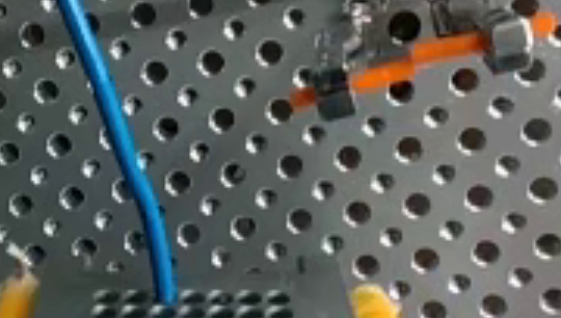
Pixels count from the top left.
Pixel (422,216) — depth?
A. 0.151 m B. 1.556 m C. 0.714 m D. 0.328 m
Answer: D. 0.328 m
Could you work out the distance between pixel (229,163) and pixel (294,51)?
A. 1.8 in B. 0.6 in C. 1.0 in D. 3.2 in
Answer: A. 1.8 in
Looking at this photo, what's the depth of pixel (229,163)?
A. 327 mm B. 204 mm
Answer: A. 327 mm
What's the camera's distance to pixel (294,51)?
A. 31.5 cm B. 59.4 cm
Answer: A. 31.5 cm
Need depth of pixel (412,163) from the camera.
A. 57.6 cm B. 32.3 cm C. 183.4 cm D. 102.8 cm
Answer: B. 32.3 cm
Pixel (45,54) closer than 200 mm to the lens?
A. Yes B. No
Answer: B. No
